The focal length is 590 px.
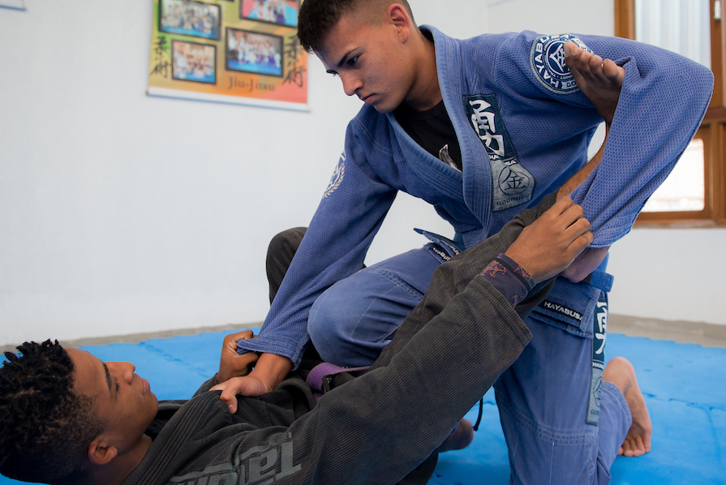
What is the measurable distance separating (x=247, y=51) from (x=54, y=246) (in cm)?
176

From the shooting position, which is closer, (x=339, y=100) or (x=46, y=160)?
(x=46, y=160)

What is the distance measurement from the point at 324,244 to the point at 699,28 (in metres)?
3.42

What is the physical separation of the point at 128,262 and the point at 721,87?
3.87 m

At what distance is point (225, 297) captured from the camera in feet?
13.3

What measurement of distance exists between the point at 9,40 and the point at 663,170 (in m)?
3.63

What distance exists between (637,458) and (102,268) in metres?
3.17

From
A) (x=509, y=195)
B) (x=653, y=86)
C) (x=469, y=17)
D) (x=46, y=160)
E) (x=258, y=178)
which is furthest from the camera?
(x=469, y=17)

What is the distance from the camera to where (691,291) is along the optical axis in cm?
370

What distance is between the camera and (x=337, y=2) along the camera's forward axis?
1.49 metres

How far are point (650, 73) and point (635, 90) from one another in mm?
49

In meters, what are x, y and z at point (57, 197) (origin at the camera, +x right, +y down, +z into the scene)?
(-1.81, -0.27, 3.55)

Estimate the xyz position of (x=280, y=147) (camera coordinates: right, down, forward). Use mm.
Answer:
(-591, -683, 4232)

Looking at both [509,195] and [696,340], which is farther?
[696,340]

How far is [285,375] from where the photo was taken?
1459 mm

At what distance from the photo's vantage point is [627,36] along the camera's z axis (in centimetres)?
405

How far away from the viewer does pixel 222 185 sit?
4044mm

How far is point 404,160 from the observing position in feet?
5.20

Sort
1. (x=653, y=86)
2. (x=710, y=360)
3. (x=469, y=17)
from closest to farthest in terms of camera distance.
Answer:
(x=653, y=86)
(x=710, y=360)
(x=469, y=17)

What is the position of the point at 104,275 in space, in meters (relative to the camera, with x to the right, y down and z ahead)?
(-1.59, 0.20, 3.67)

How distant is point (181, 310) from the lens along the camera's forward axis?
3.90 metres

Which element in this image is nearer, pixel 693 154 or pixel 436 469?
pixel 436 469

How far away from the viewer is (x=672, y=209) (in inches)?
155
